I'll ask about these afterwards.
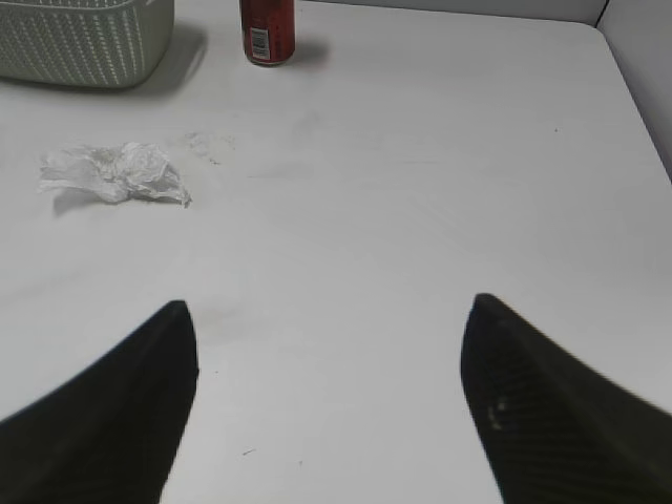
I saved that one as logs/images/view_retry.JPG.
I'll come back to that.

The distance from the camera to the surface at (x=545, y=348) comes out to 94 millimeters.
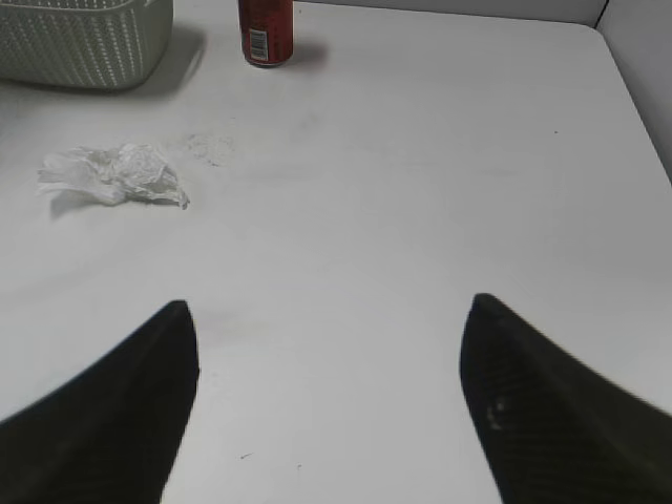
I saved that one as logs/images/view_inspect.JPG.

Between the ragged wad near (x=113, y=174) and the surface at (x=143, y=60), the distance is 134 millimeters.
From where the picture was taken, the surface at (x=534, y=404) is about 86 millimeters away.
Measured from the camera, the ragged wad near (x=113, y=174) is 423 millimeters away.
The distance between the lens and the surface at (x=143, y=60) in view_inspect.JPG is 491 millimeters.
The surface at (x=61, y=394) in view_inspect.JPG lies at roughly 81 millimeters from the camera.
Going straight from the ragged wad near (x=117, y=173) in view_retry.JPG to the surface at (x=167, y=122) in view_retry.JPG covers 82 millimeters.
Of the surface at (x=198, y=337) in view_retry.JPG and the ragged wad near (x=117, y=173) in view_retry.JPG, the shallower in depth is the surface at (x=198, y=337) in view_retry.JPG.
